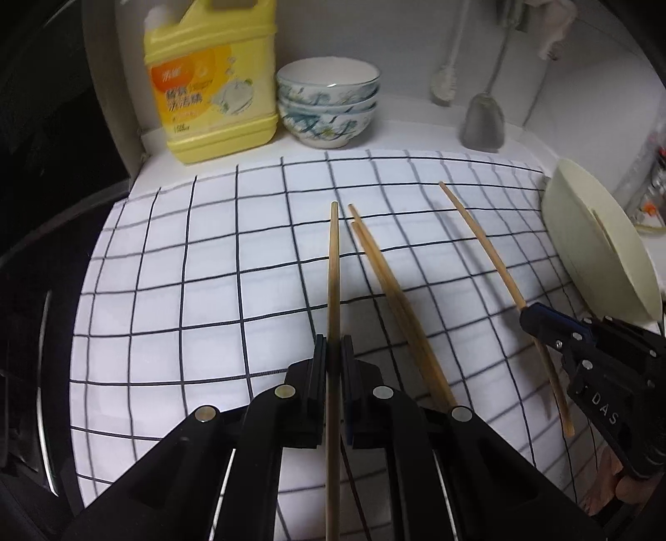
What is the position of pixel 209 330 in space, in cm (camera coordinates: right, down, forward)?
(-8.5, 3.6, 15.8)

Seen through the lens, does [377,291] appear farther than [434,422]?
Yes

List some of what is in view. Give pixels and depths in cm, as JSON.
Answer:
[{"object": "yellow plastic detergent jug", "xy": [212, 83], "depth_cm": 17.8}, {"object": "dark grid", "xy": [187, 271], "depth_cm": 17.9}]

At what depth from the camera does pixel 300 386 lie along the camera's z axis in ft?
0.276

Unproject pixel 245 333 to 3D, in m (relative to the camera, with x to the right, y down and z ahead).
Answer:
(-0.058, 0.037, 0.160)

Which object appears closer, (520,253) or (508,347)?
(508,347)

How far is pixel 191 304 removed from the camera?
0.166 meters

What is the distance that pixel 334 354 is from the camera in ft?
0.392

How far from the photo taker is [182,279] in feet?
0.576

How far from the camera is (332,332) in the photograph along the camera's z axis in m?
0.131

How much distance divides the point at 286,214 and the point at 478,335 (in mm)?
187

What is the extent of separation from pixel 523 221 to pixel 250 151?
13.76 inches

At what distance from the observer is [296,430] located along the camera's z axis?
0.218 ft

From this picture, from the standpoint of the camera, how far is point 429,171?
10.18 inches

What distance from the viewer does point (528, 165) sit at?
0.299 metres

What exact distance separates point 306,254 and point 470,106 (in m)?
0.342

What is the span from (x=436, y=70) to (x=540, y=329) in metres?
0.398

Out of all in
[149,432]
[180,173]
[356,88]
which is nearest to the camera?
[149,432]
